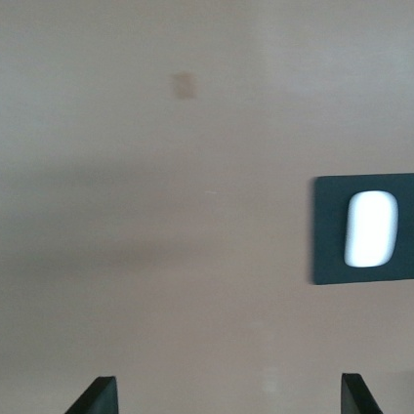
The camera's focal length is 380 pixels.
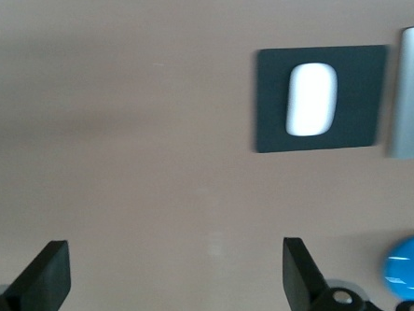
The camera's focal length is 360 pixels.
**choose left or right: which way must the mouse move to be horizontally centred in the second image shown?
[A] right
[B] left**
B

